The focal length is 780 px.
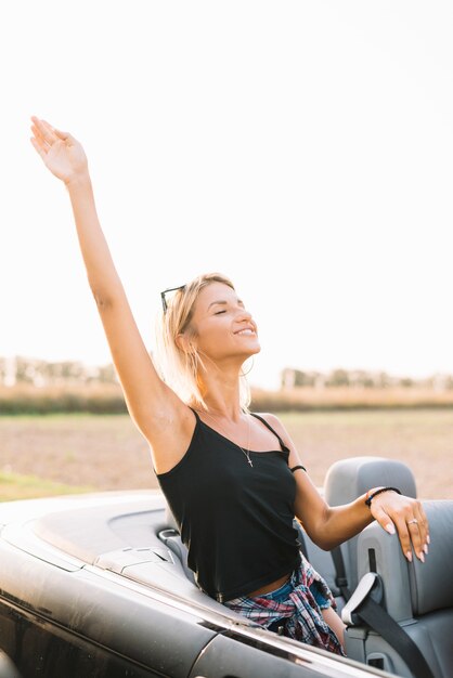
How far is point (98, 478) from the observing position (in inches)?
565

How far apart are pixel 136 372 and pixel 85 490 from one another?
1006 centimetres

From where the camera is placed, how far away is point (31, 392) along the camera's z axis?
18781 mm

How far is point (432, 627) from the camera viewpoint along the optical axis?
204 cm

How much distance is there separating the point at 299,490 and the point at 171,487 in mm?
508

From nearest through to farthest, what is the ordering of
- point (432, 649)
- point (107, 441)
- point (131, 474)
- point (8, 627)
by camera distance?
point (432, 649) → point (8, 627) → point (131, 474) → point (107, 441)

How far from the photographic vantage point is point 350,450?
17.9 meters

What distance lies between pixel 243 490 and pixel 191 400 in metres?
0.41

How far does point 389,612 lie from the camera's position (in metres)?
2.01

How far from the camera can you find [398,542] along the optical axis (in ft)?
6.79

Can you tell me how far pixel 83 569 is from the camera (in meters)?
2.29

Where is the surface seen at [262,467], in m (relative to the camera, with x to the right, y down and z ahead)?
(0.11, 0.38, 2.30)

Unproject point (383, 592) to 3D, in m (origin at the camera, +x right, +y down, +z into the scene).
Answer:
(0.41, 0.67, 2.03)

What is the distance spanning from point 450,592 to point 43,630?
1.13 meters

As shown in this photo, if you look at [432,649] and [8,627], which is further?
[8,627]

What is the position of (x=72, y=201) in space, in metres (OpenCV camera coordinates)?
(-0.44, -0.39, 2.19)

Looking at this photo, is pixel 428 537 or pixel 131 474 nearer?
pixel 428 537

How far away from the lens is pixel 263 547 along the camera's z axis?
7.33 ft

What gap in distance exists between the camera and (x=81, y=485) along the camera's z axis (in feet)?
44.7

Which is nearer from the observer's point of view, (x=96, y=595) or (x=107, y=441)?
(x=96, y=595)

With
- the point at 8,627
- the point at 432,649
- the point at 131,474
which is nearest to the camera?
the point at 432,649

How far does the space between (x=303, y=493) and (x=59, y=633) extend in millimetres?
863

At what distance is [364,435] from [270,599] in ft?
57.8
